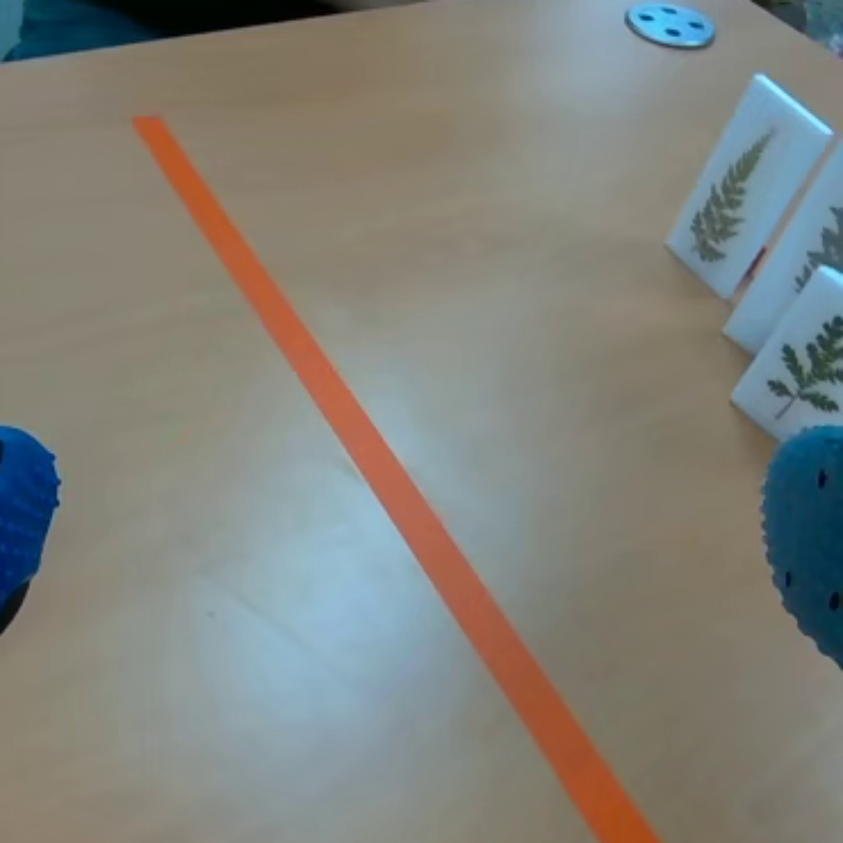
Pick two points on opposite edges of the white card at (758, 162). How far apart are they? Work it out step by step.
Real size ≈ 11.2 cm
Edge pixels: (693, 270), (796, 101)
Size in the image = √((796 - 693)² + (270 - 101)²) = 198 px
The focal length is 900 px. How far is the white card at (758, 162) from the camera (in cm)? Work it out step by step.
Depth = focal length × real size / size in the image = 900 × 11.2 / 198 = 50.9 cm
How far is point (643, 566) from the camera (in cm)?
40.2
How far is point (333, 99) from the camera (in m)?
0.626
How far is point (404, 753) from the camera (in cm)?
33.4
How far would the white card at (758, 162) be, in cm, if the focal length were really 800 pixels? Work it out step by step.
Depth = focal length × real size / size in the image = 800 × 11.2 / 198 = 45.3 cm
